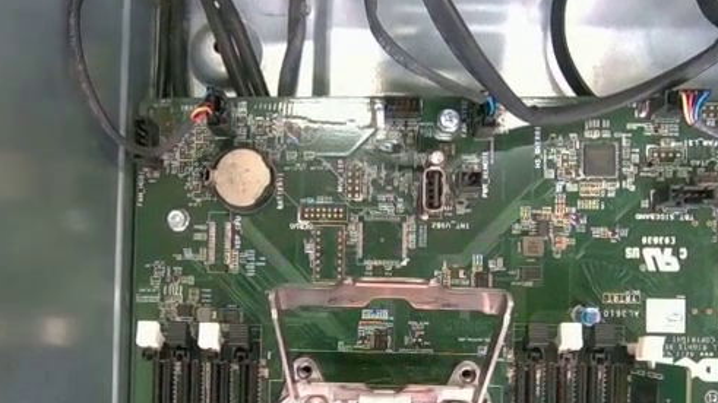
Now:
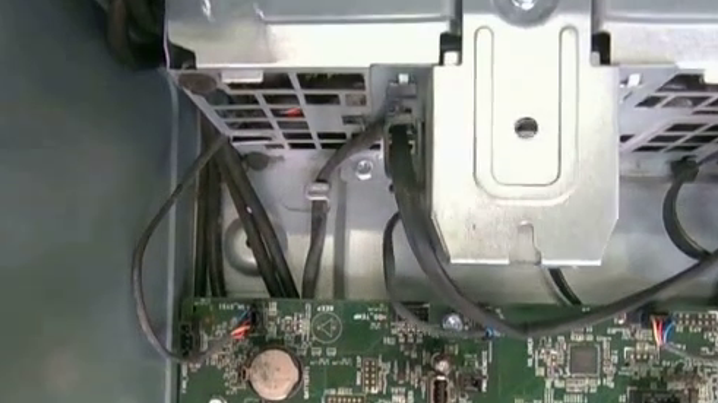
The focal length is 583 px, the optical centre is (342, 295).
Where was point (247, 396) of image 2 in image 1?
[213, 208]
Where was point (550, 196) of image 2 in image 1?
out of view
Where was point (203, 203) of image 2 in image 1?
[167, 6]
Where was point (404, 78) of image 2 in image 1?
out of view
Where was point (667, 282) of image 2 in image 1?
[697, 55]
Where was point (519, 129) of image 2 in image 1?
out of view
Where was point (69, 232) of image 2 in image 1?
out of view
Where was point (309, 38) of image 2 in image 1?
out of view
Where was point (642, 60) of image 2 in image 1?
out of view
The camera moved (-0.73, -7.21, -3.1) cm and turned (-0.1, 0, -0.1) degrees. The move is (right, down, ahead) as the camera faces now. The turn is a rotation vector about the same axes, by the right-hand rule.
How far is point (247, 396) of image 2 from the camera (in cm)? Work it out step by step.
In image 1: (213, 208)
Lens distortion: small
Corrected for the turn = (213, 208) rotated by (0.1, 0, 0.1) degrees = (213, 207)
Disparity in y = 207 - 396 = -189 px
Pixels from centre = 207 - 295 = -88 px
Depth = (focal length · move down - pixels from centre · move ahead) / disparity = (583 · (-7.21) - (-88) · (-3.1)) / (-189) = (-4203.43 - 272.8) / (-189) = -4476.23 / (-189) = 23.7 cm
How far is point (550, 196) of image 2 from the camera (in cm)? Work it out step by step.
In image 1: out of view, so can't triangulate
Depth ≈ 15.0 cm
